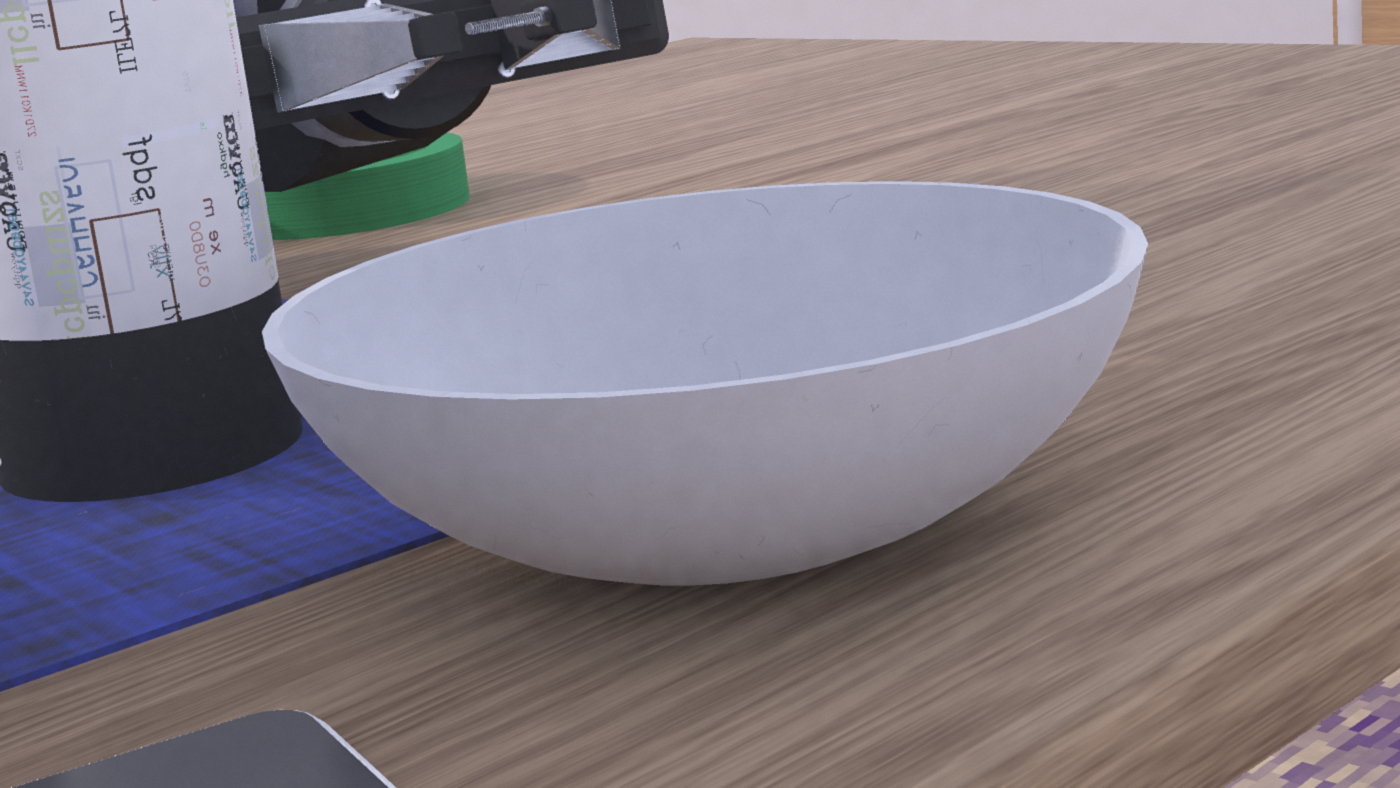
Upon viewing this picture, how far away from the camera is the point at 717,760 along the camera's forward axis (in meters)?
0.333

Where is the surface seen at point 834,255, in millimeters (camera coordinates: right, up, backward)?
(32, 33, -499)

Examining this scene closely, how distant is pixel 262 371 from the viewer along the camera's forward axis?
1.681ft

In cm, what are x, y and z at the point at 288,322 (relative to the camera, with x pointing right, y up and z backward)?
(-8.4, 1.5, -42.7)

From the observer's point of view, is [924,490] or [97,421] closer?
[924,490]

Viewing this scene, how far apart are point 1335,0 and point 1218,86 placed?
1.639 metres

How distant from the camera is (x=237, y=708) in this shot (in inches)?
14.70

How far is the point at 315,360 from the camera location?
43.5 centimetres

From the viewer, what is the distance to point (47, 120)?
472mm

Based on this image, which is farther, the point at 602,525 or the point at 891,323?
the point at 891,323

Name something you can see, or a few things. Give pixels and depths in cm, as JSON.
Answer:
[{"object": "bowl", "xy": [707, 322], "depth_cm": 50.1}]

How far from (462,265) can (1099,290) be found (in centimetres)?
17.0

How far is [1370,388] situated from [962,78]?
574 millimetres

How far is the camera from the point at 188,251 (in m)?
0.491

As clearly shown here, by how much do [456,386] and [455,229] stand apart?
328 mm

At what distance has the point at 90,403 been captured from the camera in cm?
49.1

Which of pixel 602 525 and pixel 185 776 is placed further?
pixel 602 525

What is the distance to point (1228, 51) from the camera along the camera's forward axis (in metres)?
1.027
